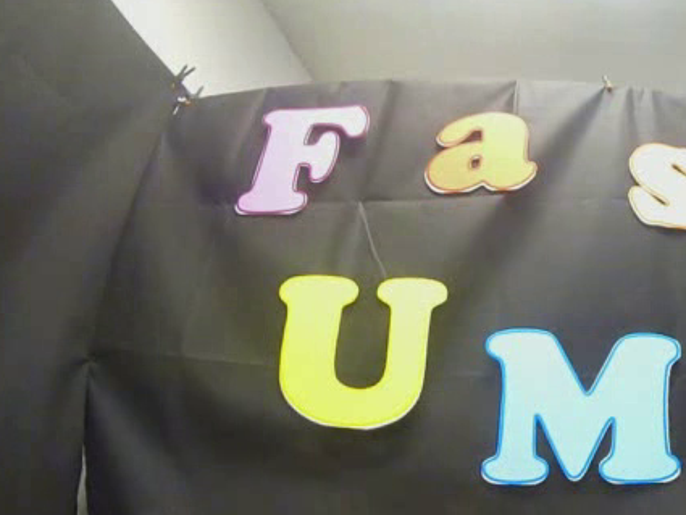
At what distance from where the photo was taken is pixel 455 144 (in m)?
1.080

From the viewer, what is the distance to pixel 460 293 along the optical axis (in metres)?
0.895

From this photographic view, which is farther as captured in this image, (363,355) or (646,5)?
(646,5)

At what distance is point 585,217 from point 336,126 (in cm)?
63.9

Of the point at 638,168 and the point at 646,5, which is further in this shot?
the point at 646,5

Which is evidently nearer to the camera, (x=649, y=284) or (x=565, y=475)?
(x=565, y=475)

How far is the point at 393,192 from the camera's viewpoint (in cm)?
106.5

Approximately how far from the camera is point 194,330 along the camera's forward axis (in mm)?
1081

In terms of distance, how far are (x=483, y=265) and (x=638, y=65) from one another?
5.844 ft

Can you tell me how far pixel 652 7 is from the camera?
1.737 meters

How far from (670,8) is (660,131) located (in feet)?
4.449

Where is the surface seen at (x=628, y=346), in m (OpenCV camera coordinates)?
(0.449, 0.157, 0.736)

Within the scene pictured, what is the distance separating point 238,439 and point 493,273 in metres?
0.585

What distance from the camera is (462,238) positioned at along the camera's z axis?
3.116ft

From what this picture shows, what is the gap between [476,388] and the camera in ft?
2.636

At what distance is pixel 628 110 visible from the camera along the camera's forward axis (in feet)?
3.214

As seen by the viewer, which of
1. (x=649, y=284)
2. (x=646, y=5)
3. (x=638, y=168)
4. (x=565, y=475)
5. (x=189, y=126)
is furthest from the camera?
(x=646, y=5)

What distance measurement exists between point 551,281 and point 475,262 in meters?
0.142

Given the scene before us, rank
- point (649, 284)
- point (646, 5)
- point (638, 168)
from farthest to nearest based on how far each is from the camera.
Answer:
point (646, 5) → point (638, 168) → point (649, 284)

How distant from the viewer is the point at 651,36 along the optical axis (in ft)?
6.016

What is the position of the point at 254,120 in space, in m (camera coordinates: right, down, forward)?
(-0.261, -0.412, 1.363)

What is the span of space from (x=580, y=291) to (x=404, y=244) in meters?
0.341

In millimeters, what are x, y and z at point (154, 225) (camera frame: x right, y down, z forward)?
(-492, -109, 1292)
